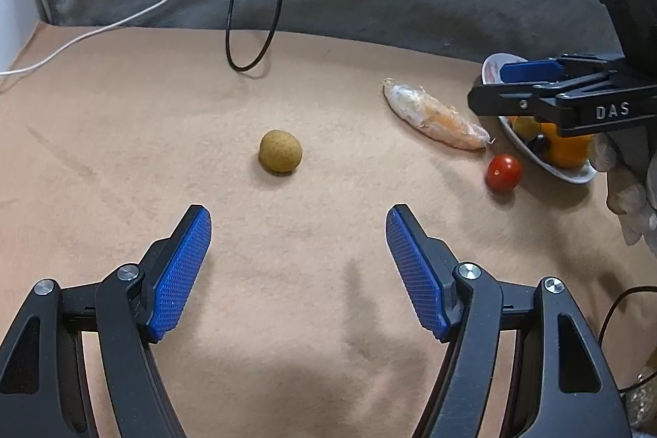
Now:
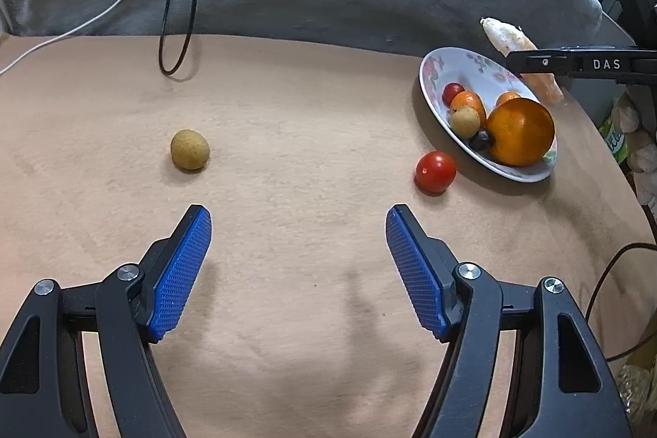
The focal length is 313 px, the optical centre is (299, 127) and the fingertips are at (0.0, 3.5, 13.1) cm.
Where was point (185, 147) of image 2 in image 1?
[280, 149]
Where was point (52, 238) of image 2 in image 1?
[124, 252]
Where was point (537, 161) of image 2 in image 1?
[585, 164]
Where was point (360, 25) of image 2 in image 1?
[418, 28]
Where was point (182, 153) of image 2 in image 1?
[277, 155]
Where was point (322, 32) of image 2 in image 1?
[382, 34]
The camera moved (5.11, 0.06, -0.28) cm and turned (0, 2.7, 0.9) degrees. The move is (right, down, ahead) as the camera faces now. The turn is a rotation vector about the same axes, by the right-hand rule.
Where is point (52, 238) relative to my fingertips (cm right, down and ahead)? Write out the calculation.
Same point in image 1: (124, 252)
Lens distortion: too large to triangulate
Depth ≈ 13.8 cm
Right of the camera ≈ -15.2 cm
Down from the camera ≈ 6.8 cm
Offset = (right, down, depth) - fingertips = (-15.2, 6.8, 13.8) - (0.0, 3.5, 13.1) = (-15.2, 3.3, 0.7) cm
Is that point where the fingertips would close? no
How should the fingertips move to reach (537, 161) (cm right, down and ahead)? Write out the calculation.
Same point in image 1: (585, 164)
Lens distortion: too large to triangulate
Depth ≈ 23.1 cm
Right of the camera ≈ 22.4 cm
Down from the camera ≈ 3.2 cm
Offset = (right, down, depth) - fingertips = (22.4, 3.2, 23.1) - (0.0, 3.5, 13.1) = (22.4, -0.3, 10.0) cm
Is that point where the fingertips would close? no
